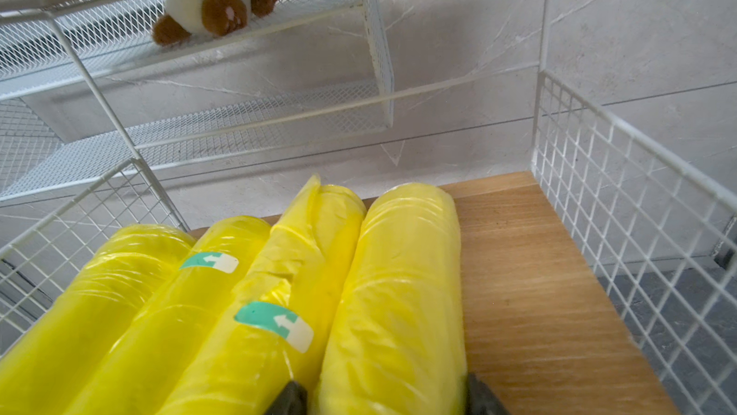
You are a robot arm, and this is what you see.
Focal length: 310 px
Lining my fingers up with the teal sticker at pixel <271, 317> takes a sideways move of 4 centimetres to the left.
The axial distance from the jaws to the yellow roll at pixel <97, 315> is 5 centimetres.
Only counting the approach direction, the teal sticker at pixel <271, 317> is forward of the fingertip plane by 2 centimetres.
